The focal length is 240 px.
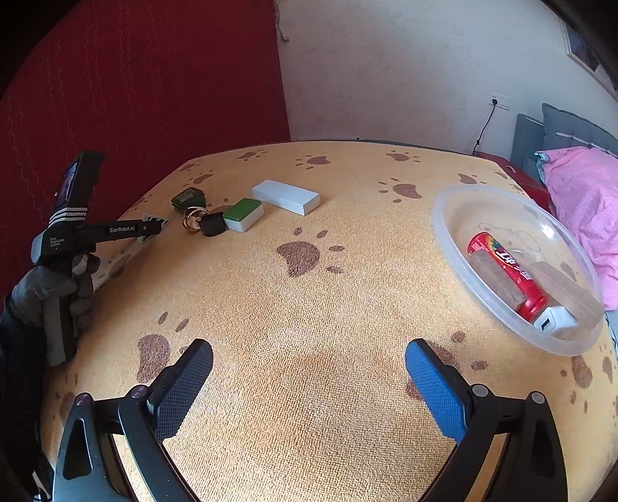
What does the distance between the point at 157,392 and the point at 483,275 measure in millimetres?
217

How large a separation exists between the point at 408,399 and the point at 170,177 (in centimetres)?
59.4

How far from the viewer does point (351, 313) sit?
16.9 cm

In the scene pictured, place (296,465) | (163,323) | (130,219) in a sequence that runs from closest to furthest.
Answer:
(296,465) → (163,323) → (130,219)

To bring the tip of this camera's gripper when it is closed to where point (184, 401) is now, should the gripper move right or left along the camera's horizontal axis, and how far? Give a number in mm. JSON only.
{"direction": "left", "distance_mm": 51}

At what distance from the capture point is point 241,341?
6.33 inches

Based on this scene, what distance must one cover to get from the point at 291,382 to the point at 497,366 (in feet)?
0.479

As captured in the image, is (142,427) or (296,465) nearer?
(142,427)

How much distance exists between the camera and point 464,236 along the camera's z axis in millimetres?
217

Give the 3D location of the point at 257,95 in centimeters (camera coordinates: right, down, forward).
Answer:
(-25.5, -85.2, 89.7)

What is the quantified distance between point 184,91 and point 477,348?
822mm

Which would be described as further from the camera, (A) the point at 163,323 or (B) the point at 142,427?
(A) the point at 163,323

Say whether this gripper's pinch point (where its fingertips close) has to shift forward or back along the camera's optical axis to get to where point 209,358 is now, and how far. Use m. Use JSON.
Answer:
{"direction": "back", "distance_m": 0.026}

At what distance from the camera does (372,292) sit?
0.591ft

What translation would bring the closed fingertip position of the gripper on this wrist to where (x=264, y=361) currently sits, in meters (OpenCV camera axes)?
(-0.032, 0.023, 0.020)

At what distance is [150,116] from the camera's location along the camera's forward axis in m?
0.384

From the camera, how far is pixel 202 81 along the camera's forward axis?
0.521 meters

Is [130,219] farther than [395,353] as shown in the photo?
Yes

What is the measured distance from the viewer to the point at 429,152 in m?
0.401

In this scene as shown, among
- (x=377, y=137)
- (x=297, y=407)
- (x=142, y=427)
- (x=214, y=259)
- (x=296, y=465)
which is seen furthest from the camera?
(x=377, y=137)

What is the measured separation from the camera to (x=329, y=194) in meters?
0.288

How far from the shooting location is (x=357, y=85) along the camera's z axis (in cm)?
110.8

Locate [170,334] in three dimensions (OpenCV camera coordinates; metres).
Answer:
(-0.116, 0.051, 0.168)

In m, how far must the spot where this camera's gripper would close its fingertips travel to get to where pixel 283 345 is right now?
0.037

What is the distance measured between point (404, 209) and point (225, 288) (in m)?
0.211

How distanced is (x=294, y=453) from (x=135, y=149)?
23.69 inches

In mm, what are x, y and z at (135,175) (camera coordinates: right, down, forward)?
(-389, -216, 391)
